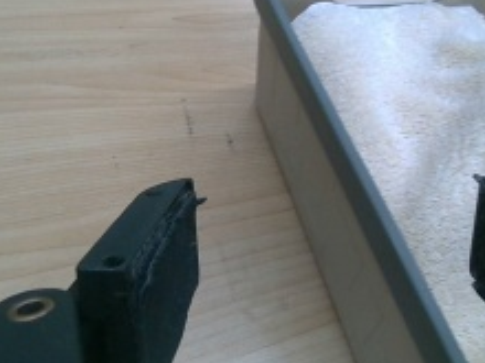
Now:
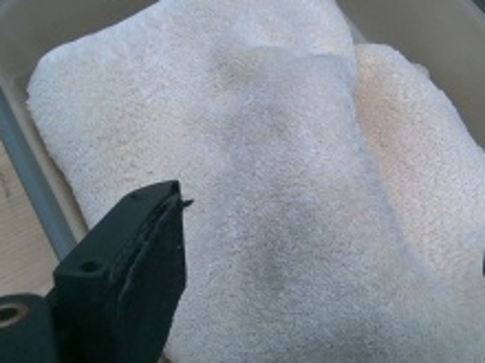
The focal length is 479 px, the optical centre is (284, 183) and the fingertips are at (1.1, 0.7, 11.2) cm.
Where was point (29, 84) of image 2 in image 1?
[298, 18]
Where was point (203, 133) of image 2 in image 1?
[432, 87]
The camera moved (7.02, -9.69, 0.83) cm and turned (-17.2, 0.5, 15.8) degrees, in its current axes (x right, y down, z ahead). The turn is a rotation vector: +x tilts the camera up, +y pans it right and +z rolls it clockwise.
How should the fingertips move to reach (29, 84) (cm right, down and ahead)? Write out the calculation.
Match in image 1: (298, 18)
Lens distortion: small
With the camera's turn undone = (298, 18) rotated by (17.2, -0.5, -15.8) degrees = (221, -162)
Disparity in y = -162 − 84 = -246 px
Pixels from centre = -162 − 183 = -345 px
Depth = (focal length × move down − pixels from centre × move ahead) / disparity = (479 × (-9.69) − (-345) × 0.83) / (-246) = (-4641.51 − (-286.35)) / (-246) = -4355.16 / (-246) = 17.7 cm
Right of the camera = (x − centre x) × depth / focal length = (29 − 284) × 17.7 / 479 = -9.4 cm
Down from the camera = (y − centre y) × depth / focal length = (84 − 183) × 17.7 / 479 = -3.7 cm
From the fingertips = (right, down, depth) − fingertips = (-9.4, -3.7, 17.7) − (1.1, 0.7, 11.2) = (-10.5, -4.4, 6.5) cm
Would the fingertips close on that exact spot? no
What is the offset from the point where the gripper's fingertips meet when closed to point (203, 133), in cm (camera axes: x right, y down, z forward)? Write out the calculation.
Match in image 1: (432, 87)
Lens distortion: small
With the camera's turn undone = (432, 87) rotated by (17.2, -0.5, -15.8) degrees = (389, -118)
Disparity in y = -118 − 133 = -251 px
Pixels from centre = -118 − 183 = -301 px
Depth = (focal length × move down − pixels from centre × move ahead) / disparity = (479 × (-9.69) − (-301) × 0.83) / (-251) = (-4641.51 − (-249.83)) / (-251) = -4391.68 / (-251) = 17.5 cm
Right of the camera = (x − centre x) × depth / focal length = (203 − 284) × 17.5 / 479 = -3.0 cm
Down from the camera = (y − centre y) × depth / focal length = (133 − 183) × 17.5 / 479 = -1.8 cm
From the fingertips = (right, down, depth) − fingertips = (-3.0, -1.8, 17.5) − (1.1, 0.7, 11.2) = (-4.1, -2.5, 6.3) cm
Would the fingertips close on that exact spot? no
